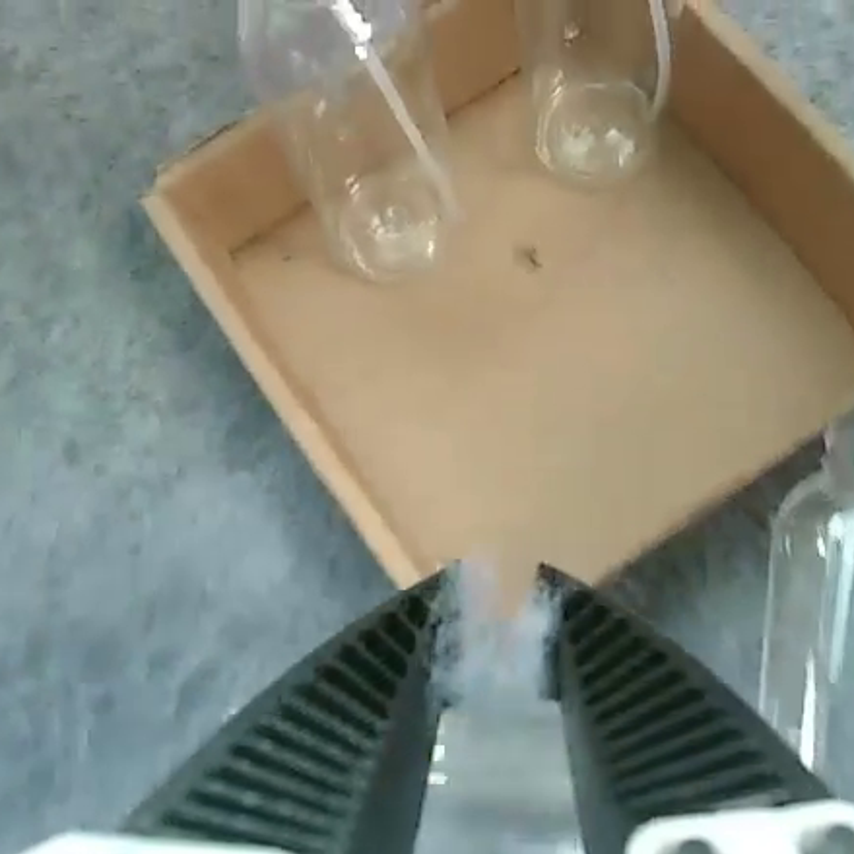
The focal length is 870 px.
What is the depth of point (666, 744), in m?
0.094
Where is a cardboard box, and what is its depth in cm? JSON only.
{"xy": [596, 408], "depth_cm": 24.8}
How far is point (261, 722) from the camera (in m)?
0.097
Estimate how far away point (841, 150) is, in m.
0.220
